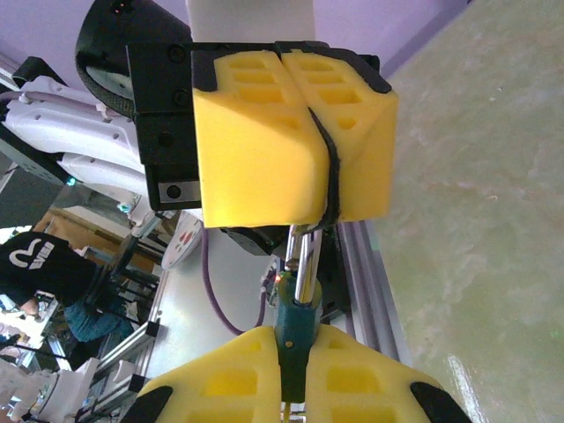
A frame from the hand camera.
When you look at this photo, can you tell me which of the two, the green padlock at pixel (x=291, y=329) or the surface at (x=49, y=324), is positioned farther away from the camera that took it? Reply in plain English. Out of the green padlock at pixel (x=291, y=329) and the surface at (x=49, y=324), the one further from the camera is the surface at (x=49, y=324).
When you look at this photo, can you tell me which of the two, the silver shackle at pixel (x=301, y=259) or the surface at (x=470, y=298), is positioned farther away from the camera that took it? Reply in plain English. Out of the silver shackle at pixel (x=301, y=259) and the surface at (x=470, y=298), the one further from the camera is the surface at (x=470, y=298).
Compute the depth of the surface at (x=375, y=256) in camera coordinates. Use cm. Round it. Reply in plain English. Looking through the camera, the surface at (x=375, y=256) is about 36 cm away.
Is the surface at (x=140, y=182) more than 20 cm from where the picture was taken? yes
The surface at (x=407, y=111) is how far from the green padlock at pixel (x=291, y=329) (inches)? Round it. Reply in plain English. From the green padlock at pixel (x=291, y=329) to the surface at (x=407, y=111) it is 17 in.
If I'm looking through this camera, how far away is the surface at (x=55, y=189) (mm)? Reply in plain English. Relative to the camera, the surface at (x=55, y=189) sits at a depth of 891 mm.
